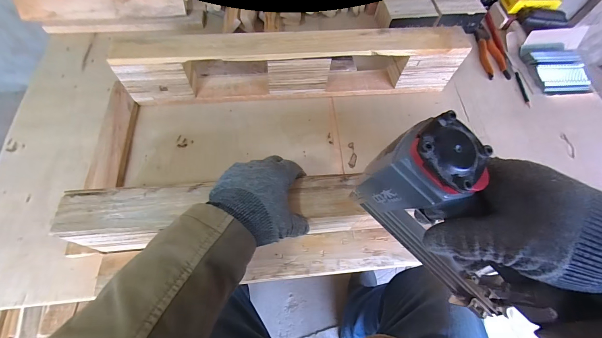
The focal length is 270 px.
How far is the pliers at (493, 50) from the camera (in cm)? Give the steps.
Edge pixels: (480, 24), (509, 79)
Physical size across the view: about 15.1 cm
Apparent size = sqrt((509 - 480)^2 + (79 - 24)^2) = 62 px
Distance from the camera = focal length * physical size / apparent size = 270 * 15.1 / 62 = 65.8 cm
